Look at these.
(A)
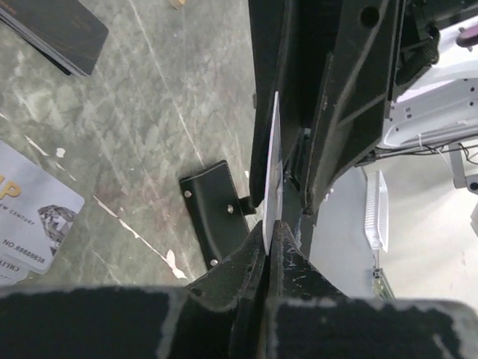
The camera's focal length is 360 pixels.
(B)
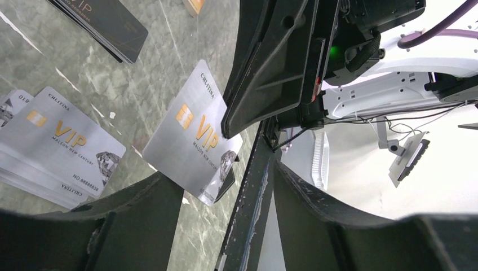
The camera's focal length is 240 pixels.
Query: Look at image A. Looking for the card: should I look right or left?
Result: left
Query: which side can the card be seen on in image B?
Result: left
